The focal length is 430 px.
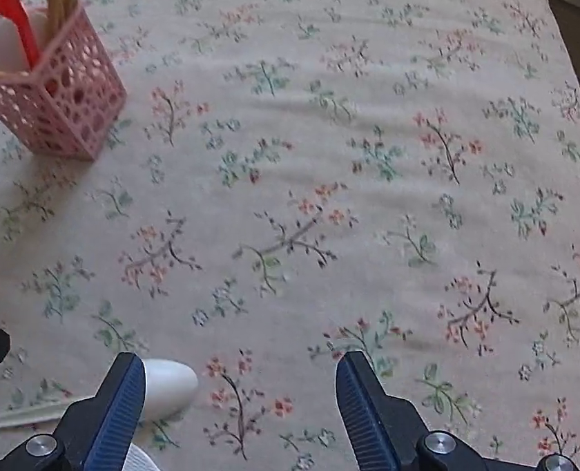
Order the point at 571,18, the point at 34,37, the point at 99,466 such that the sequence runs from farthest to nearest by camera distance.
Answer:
the point at 571,18, the point at 34,37, the point at 99,466

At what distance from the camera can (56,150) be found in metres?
0.289

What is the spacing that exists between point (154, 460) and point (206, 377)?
0.059 metres

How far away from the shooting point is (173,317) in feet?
0.798

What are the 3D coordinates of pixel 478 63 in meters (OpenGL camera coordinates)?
(0.165, 0.148, -0.318)

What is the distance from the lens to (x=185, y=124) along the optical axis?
300 mm

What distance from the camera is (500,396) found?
0.216 m

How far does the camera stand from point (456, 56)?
322mm

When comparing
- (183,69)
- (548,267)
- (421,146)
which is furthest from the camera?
(183,69)

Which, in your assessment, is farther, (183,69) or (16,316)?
(183,69)

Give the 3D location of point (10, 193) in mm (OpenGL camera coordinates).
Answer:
(-222, 37, -284)

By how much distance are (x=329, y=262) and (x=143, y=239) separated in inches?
4.69

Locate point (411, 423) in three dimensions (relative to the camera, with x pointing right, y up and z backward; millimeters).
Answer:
(28, -42, -86)

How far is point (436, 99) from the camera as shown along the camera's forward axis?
0.977 feet

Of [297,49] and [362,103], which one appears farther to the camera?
[297,49]

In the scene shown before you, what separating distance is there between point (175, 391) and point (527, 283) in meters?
0.226

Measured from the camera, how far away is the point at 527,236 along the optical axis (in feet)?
0.832

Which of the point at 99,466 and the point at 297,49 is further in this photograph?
the point at 297,49

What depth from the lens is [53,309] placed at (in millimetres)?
246

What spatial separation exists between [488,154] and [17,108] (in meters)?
0.331

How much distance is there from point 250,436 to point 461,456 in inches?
6.59

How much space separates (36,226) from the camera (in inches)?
10.68

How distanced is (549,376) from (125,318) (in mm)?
268
